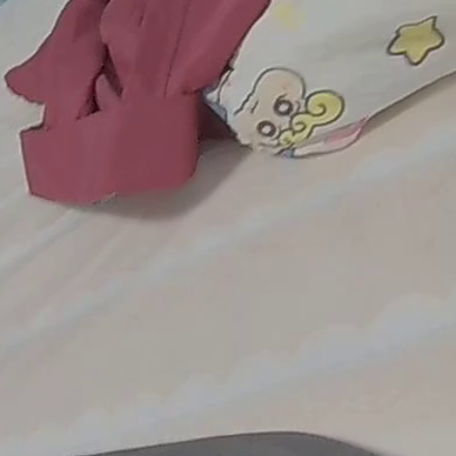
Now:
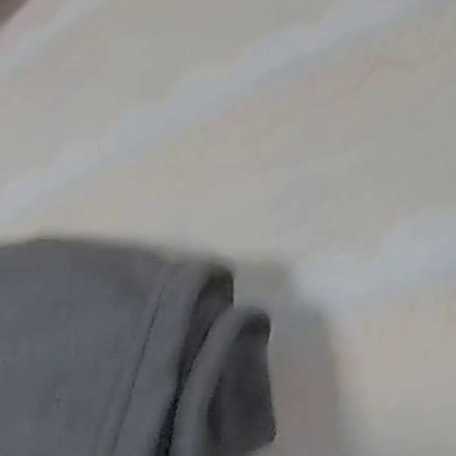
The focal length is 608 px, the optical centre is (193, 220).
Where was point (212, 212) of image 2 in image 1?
[420, 450]
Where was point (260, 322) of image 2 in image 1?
moved
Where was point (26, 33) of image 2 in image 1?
[204, 230]
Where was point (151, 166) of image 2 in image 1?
[350, 392]
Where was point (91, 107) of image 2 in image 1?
[280, 320]
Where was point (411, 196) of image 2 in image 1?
out of view
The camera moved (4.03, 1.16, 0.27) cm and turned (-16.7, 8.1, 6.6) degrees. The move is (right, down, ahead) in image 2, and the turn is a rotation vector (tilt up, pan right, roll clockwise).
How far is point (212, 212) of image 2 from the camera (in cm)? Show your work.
In image 1: (420, 450)
Lens distortion: too large to triangulate
Depth by eye ≈ 18.1 cm
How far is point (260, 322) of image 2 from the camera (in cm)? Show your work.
In image 1: it moved, so can't triangulate
Depth by eye ≈ 13.9 cm
